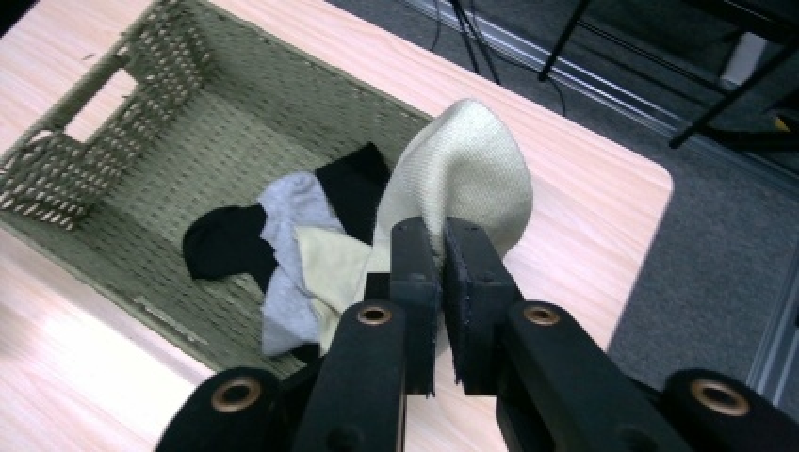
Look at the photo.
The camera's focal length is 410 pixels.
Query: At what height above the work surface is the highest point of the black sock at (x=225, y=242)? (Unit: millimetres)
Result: 22mm
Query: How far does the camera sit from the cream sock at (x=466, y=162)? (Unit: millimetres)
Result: 136mm
